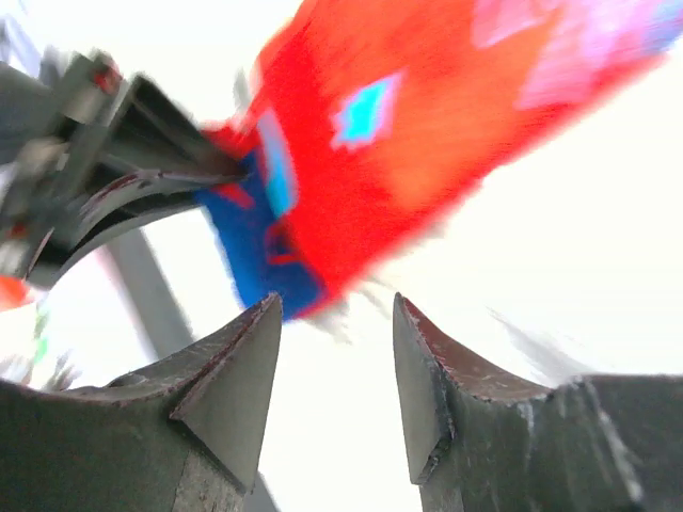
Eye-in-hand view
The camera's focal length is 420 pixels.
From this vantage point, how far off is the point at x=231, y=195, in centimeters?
23.9 cm.
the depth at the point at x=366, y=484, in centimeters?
26.5 cm.
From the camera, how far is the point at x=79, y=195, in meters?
0.152 m.
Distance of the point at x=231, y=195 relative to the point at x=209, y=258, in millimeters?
115 mm.
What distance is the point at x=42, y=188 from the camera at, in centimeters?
14.2 cm.
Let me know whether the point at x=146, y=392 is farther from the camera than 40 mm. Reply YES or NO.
YES.
